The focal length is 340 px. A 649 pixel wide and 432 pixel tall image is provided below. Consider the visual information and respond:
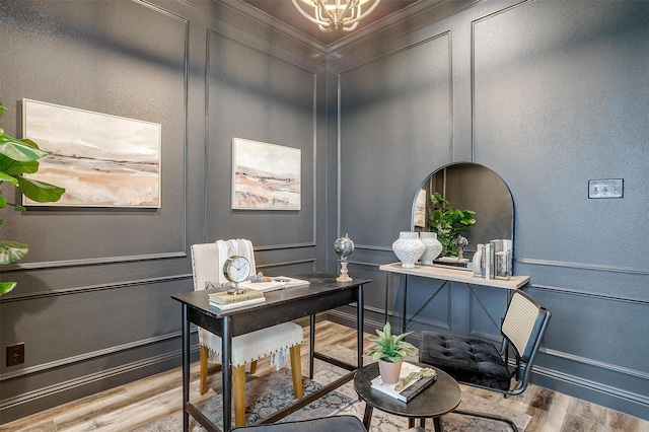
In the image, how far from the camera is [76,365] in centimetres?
234

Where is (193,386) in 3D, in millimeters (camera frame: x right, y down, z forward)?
(-978, 1273, 2512)

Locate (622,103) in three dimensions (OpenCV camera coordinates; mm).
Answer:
(2022, -761, 2291)

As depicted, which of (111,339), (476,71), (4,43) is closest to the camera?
(4,43)

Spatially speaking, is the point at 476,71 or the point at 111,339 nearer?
the point at 111,339

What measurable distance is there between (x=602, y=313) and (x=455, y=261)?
3.48 ft

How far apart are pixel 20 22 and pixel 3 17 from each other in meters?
0.08

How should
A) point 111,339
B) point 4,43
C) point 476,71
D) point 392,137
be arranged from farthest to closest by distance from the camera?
point 392,137, point 476,71, point 111,339, point 4,43

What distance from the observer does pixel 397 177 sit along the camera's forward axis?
3529 millimetres

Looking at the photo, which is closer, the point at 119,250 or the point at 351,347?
the point at 119,250

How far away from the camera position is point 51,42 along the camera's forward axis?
2242 millimetres

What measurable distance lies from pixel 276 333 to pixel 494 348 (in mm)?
1388

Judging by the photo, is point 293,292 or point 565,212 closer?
point 293,292

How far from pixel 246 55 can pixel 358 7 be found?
1562 mm

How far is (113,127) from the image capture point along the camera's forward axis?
2.48 metres

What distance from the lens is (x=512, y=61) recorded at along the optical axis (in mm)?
2756

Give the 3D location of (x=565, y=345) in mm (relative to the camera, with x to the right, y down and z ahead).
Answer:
(1795, 964, 2514)

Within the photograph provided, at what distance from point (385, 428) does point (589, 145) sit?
2.39 m

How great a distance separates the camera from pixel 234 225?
3.27 meters

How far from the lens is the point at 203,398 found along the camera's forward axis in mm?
2357

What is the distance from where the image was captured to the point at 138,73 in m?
2.63

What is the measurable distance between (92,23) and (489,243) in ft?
11.0

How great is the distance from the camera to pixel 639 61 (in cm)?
223
